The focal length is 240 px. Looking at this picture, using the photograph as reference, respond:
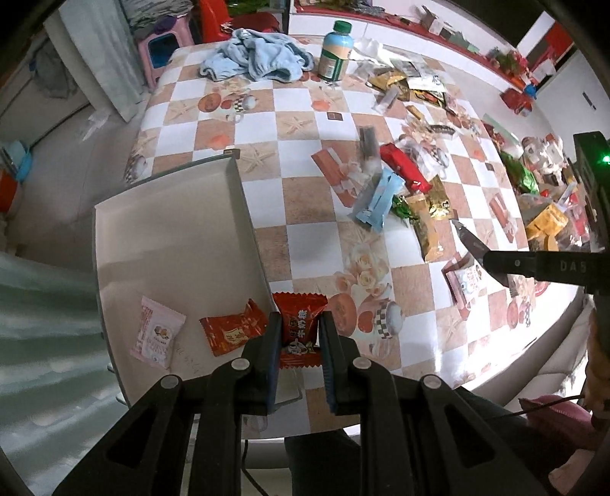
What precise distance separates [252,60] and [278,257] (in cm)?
34.3

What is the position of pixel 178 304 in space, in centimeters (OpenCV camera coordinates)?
(-13.3, 4.9, 23.1)

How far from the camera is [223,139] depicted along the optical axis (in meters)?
0.287

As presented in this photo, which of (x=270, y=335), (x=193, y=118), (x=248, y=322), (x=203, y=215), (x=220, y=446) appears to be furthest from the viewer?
(x=193, y=118)

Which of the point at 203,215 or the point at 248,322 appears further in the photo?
the point at 203,215

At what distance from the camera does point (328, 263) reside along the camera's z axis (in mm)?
267

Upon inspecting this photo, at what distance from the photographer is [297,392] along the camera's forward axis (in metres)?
0.206

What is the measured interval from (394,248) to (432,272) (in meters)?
0.066

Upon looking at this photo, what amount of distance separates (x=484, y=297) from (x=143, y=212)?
1.656ft

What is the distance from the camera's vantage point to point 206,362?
0.729 ft

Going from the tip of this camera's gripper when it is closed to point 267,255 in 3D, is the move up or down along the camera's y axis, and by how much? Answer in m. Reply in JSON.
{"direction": "up", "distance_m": 0.039}

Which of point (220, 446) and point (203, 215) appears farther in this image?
point (203, 215)

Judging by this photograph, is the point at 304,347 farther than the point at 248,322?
No

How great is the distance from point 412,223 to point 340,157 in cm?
13.1

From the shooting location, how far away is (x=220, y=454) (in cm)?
3.8

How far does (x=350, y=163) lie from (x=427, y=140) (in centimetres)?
17.3

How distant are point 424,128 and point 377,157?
15.1 cm

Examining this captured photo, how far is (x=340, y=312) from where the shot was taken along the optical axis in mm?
257

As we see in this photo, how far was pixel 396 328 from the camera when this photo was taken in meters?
0.260

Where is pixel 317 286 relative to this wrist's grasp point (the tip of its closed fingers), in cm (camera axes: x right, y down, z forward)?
(2.0, -0.5, 13.0)

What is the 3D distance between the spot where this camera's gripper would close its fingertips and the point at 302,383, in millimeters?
147

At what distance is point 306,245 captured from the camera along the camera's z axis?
26.8 cm

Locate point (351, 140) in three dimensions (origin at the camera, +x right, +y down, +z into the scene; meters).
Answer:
(0.075, -0.175, 0.306)

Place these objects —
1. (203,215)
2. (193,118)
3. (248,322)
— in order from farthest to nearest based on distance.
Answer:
(193,118) > (203,215) > (248,322)

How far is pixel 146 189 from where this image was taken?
0.779 feet

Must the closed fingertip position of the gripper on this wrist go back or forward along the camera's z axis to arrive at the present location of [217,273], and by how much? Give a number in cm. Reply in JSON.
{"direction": "forward", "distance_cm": 11.4}

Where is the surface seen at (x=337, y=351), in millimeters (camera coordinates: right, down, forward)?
(14, 35, 84)
